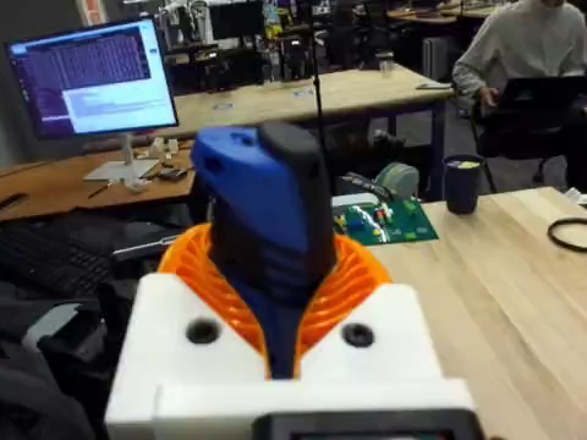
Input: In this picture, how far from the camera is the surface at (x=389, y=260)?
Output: 76.8 centimeters.
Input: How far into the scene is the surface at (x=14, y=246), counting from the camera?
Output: 94.6 centimeters.
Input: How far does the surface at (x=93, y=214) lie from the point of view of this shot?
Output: 122.2 centimeters.
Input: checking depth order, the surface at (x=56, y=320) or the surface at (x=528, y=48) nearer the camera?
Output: The surface at (x=56, y=320).
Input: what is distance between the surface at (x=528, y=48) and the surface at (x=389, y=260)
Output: 165.6 centimeters.
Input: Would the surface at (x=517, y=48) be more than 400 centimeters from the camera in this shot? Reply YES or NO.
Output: NO.
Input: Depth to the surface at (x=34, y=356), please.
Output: 39.5 centimeters.
